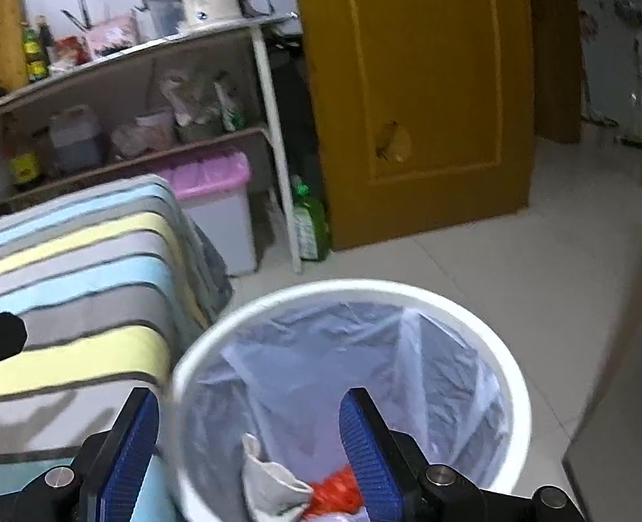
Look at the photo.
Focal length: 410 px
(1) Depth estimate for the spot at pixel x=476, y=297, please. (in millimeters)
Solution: 1088
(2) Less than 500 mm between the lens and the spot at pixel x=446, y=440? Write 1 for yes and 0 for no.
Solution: 1
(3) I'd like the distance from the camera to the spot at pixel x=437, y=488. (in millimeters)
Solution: 73
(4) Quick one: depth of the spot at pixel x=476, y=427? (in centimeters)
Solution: 27.2
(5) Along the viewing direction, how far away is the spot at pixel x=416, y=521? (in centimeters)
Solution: 6.7
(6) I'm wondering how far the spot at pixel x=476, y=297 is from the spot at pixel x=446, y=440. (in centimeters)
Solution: 83.3
